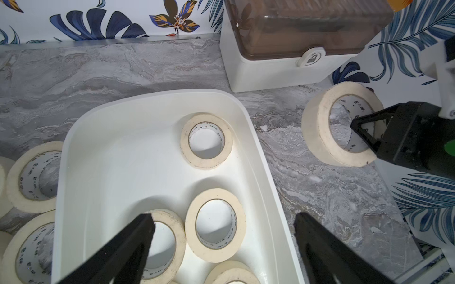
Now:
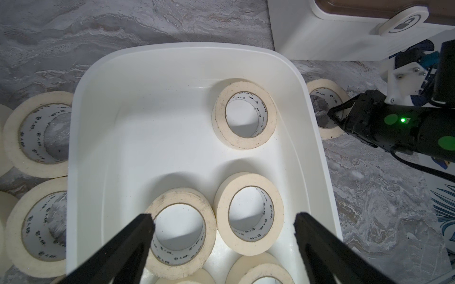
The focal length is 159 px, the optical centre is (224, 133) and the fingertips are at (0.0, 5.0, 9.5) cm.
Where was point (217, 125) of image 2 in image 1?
[182, 151]
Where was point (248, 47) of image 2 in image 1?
[199, 90]
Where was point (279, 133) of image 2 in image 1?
[238, 151]
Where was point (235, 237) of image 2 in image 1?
[203, 246]
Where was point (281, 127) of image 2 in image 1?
[239, 146]
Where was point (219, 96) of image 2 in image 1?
[183, 128]
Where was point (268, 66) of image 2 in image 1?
[218, 101]
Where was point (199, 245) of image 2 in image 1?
[171, 258]
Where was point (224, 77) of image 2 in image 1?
[187, 112]
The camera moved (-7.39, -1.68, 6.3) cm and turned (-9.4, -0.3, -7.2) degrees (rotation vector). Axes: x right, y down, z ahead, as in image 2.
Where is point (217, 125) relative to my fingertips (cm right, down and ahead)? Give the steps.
In image 1: (182, 151)
Lens distortion: small
Without the rotation = (182, 151) rotated by (9.4, 0.3, 7.2) degrees = (183, 120)
Disparity in x = 183 - 217 = -34 px
Pixels from centre = 183 - 224 = -41 px
Depth = (focal length × move right - pixels from centre × move ahead) / disparity = (159 × (-7.39) - (-41) × 6.3) / (-34) = (-1175.01 - (-258.3)) / (-34) = -916.71 / (-34) = 27.0 cm
Right of the camera = (x - centre x) × depth / focal length = (217 - 224) × 27.0 / 159 = -1.2 cm
Down from the camera = (y - centre y) × depth / focal length = (125 - 133) × 27.0 / 159 = -1.4 cm
Offset = (right, down, depth) - fingertips = (-1.2, -1.4, 27.0) - (0.0, 5.0, 9.5) = (-1.2, -6.4, 17.5) cm
Would the fingertips close on that exact spot? no
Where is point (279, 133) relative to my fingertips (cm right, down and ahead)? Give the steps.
In image 1: (238, 151)
Lens distortion: small
Without the rotation = (238, 151) rotated by (9.4, 0.3, 7.2) degrees = (238, 127)
Disparity in x = 238 - 279 = -41 px
Pixels from centre = 238 - 224 = 14 px
Depth = (focal length × move right - pixels from centre × move ahead) / disparity = (159 × (-7.39) - 14 × 6.3) / (-41) = (-1175.01 - 88.2) / (-41) = -1263.21 / (-41) = 30.8 cm
Right of the camera = (x - centre x) × depth / focal length = (279 - 224) × 30.8 / 159 = 10.7 cm
Down from the camera = (y - centre y) × depth / focal length = (133 - 133) × 30.8 / 159 = 0.0 cm
Offset = (right, down, depth) - fingertips = (10.7, 0.0, 30.8) - (0.0, 5.0, 9.5) = (10.7, -5.0, 21.3) cm
Would the fingertips close on that exact spot? no
